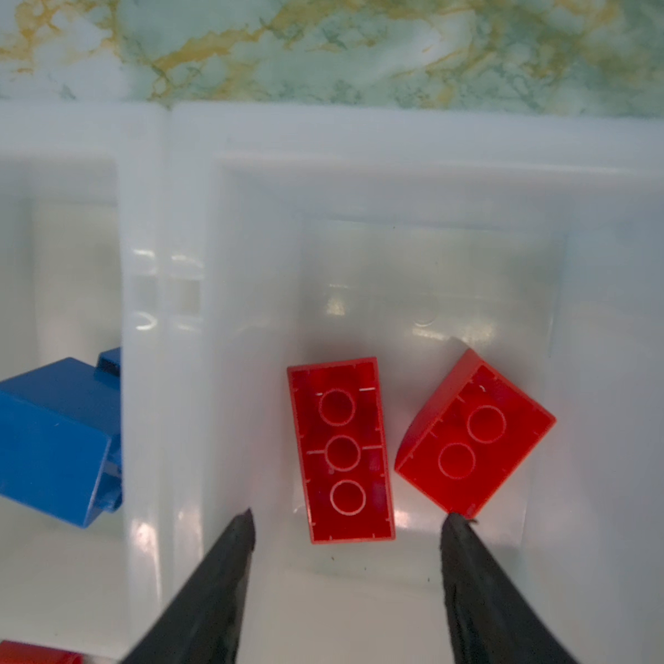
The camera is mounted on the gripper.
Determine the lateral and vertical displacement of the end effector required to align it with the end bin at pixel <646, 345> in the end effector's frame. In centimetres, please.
right by 7.5 and up by 4.2
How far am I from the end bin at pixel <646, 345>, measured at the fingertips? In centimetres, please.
8.8
